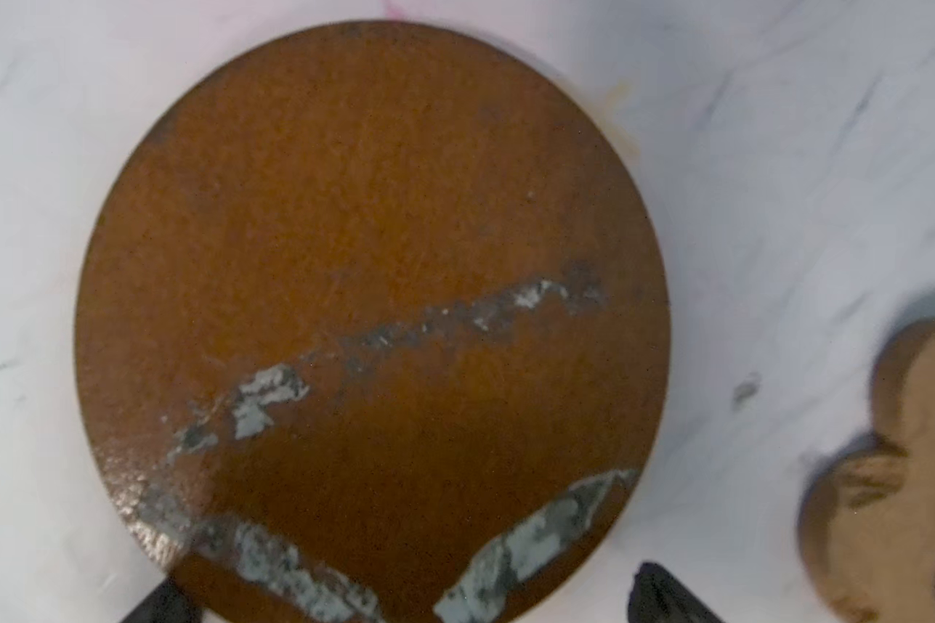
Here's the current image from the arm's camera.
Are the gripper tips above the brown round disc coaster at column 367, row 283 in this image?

No.

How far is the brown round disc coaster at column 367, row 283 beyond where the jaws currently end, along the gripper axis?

Estimated 2.1 cm.

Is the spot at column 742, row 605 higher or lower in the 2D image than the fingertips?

In the 2D image, the spot at column 742, row 605 appears lower than the fingertips.

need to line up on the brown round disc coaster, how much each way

Go 0.9 cm to the left and 4.7 cm up.

